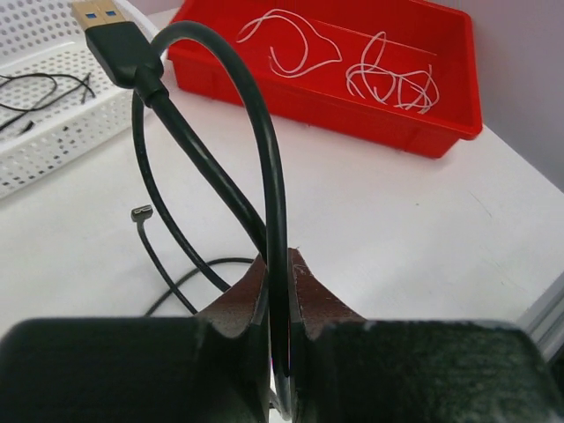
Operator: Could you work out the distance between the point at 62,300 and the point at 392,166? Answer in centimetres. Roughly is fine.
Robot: 44 centimetres.
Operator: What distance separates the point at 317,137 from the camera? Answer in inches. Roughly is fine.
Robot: 20 inches.
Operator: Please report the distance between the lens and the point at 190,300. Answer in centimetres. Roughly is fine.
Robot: 37 centimetres.
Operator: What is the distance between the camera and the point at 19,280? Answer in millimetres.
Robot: 350 millimetres.
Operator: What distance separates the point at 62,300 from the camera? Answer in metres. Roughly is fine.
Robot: 0.35 metres.
